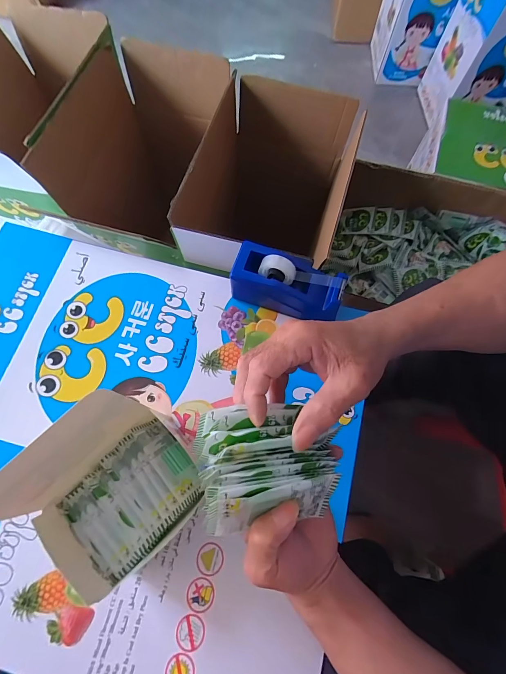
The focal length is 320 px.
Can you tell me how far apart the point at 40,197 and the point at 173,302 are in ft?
1.164

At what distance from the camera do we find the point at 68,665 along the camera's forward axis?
34.6 centimetres

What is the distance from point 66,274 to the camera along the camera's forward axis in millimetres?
486

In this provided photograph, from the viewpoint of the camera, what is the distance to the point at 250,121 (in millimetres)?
626

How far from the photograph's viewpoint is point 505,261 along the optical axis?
329mm

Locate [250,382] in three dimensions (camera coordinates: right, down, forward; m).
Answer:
(-0.002, 0.034, 0.244)

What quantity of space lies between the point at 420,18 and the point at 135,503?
1.935m

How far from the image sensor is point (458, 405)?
1.707 ft

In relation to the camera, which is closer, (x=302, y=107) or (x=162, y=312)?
(x=162, y=312)

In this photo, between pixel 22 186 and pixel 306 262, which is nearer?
pixel 306 262

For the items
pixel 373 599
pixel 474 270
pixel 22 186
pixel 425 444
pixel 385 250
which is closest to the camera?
pixel 373 599

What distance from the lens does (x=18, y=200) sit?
2.080 ft

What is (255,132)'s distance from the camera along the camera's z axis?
2.132 feet

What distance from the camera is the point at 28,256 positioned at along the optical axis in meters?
0.493

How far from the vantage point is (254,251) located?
42.6 cm

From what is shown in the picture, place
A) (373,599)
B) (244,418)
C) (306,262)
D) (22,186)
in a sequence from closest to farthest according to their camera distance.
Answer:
(244,418) < (373,599) < (306,262) < (22,186)

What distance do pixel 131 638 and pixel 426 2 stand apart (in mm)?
2052

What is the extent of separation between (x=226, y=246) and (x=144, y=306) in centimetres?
14.8

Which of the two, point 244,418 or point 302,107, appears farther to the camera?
point 302,107

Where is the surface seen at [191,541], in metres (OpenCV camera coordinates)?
(-0.073, 0.240, 0.380)

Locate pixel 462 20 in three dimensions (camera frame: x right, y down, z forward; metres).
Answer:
(0.745, -1.129, 1.153)

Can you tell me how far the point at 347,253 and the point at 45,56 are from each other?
77.8 centimetres

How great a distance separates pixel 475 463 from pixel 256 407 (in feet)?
2.762
